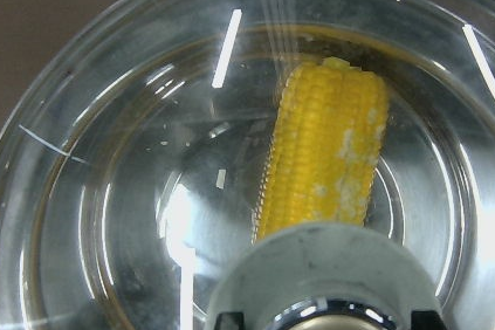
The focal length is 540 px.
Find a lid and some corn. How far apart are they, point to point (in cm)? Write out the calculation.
Lid: pixel (122, 180), depth ≈ 25.9 cm
Corn: pixel (329, 126), depth ≈ 23.7 cm
Difference in the image plane ≈ 10.0 cm
Depth difference = 25.9 - 23.7 = 2.2 cm
Distance = √(difference in the image plane² + depth difference²) = √(10.0² + 2.2²) = 10.2 cm
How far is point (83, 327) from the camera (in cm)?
22.4
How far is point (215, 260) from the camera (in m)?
0.295
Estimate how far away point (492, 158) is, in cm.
23.6
